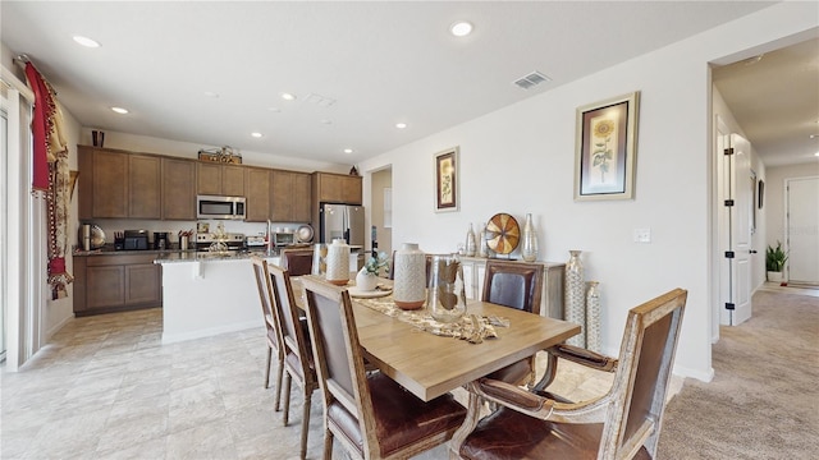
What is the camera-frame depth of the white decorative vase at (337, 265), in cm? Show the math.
Edges: (339, 239), (337, 285)
Actual size parallel to the image plane: about 32.7 cm
Size in the image = sqrt((339 - 337)^2 + (285 - 239)^2) = 46 px
Focal length: about 320 px
Depth = focal length * actual size / size in the image = 320 * 32.7 / 46 = 227.5 cm
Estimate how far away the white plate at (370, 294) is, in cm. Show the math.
Edges: (348, 292), (392, 292)
Actual size parallel to the image plane: about 28.3 cm
Size in the image = 392 - 348 = 44 px
Depth = focal length * actual size / size in the image = 320 * 28.3 / 44 = 205.8 cm
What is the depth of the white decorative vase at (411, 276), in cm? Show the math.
Edges: (410, 243), (408, 310)
Actual size parallel to the image plane: about 35.5 cm
Size in the image = sqrt((410 - 408)^2 + (310 - 243)^2) = 67 px
Depth = focal length * actual size / size in the image = 320 * 35.5 / 67 = 169.6 cm
